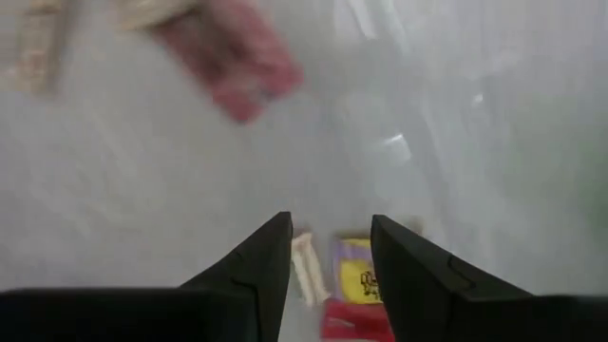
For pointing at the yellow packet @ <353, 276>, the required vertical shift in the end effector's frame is down.
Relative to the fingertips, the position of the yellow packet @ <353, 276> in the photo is lower.
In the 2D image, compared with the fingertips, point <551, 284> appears lower.
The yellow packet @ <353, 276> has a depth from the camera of 10.2 in.
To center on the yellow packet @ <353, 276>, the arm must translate right.
